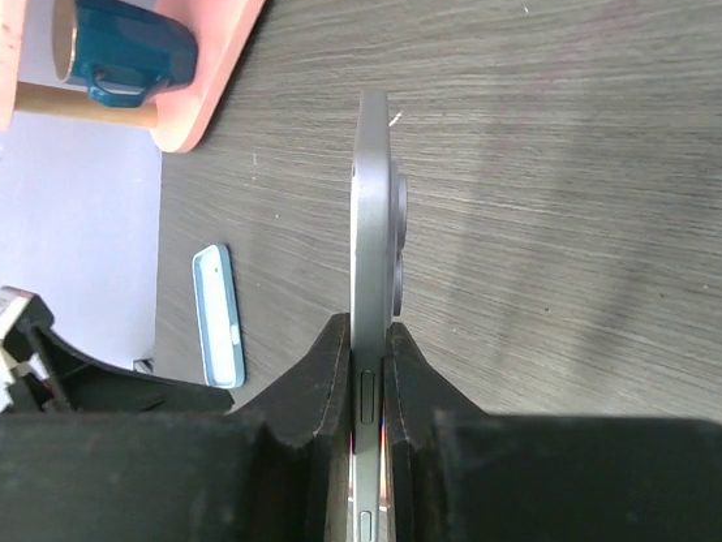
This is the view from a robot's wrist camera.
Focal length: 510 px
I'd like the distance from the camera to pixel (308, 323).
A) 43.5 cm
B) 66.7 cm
A
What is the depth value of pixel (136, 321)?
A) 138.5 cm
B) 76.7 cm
B
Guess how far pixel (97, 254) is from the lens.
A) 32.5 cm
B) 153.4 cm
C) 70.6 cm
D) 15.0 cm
C
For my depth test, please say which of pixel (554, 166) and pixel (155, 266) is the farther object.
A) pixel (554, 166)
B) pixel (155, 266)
B
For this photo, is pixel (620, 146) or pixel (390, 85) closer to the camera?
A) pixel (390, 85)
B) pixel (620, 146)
B
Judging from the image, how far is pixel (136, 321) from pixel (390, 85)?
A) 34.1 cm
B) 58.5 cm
B
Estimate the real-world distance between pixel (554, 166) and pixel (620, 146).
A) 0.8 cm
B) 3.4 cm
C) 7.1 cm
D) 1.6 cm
B
